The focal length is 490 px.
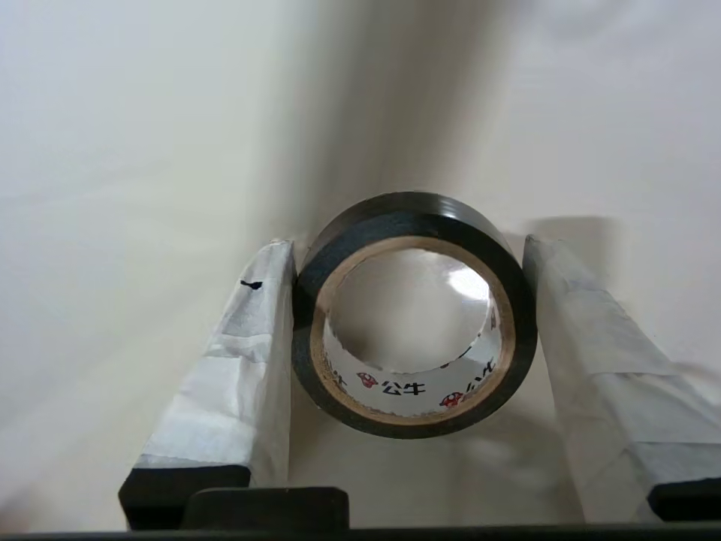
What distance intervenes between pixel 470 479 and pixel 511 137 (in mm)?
263

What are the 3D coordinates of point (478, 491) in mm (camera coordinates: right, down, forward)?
(93, 173, 381)

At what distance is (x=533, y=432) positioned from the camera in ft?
1.259

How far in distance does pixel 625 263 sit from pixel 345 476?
24.3 cm

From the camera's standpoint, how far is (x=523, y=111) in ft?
0.989

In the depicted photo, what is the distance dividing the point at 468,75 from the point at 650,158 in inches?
4.69

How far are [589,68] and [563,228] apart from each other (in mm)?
97

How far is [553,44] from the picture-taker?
0.283 meters

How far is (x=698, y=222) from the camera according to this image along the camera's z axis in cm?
29.1

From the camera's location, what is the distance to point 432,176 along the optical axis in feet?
1.098

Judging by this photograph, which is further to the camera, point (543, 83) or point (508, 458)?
point (508, 458)

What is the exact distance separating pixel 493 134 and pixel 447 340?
15.6 cm

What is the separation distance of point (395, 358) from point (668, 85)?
0.257m

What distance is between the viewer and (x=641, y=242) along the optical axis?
12.06 inches

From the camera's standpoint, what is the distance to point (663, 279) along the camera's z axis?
31.0cm

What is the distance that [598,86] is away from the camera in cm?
28.4

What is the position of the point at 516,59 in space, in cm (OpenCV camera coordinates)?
(9.2, -12.5, 29.2)

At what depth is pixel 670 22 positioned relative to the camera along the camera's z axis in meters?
0.262

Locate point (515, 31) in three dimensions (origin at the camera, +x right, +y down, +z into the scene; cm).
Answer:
(9.0, -13.9, 28.7)

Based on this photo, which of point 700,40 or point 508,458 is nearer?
point 700,40

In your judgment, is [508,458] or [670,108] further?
[508,458]
